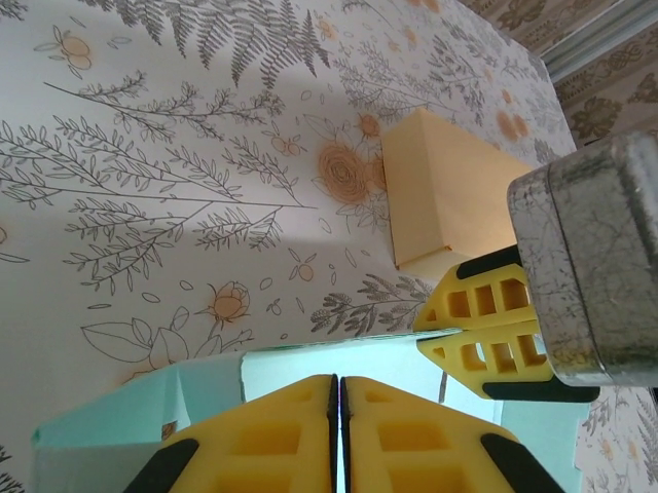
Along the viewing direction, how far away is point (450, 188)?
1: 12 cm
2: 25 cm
2

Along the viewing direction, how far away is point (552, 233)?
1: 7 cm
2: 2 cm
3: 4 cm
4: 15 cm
1

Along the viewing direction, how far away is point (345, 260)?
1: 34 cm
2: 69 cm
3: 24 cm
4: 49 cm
3

